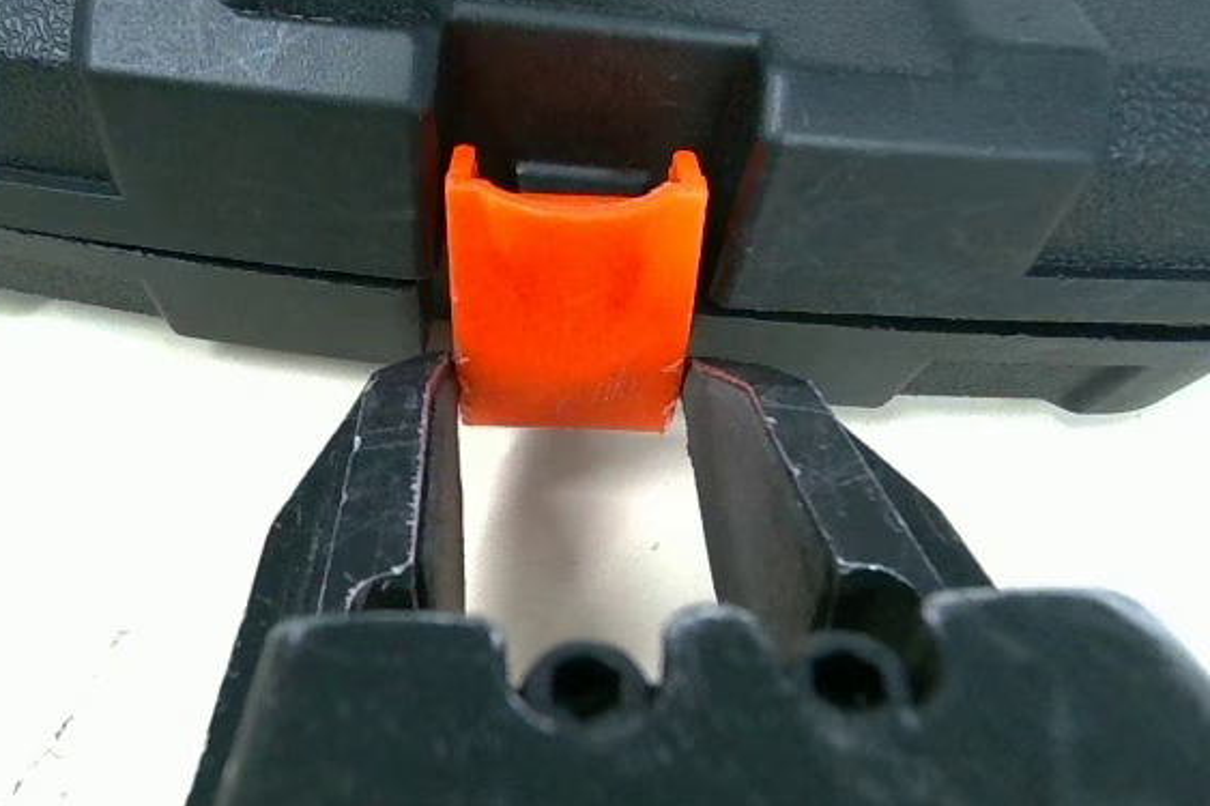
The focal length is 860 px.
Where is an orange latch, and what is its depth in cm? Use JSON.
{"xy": [572, 289], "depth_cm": 9.9}
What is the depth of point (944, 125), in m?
0.093
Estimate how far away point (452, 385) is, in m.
0.104
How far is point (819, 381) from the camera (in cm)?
12.4
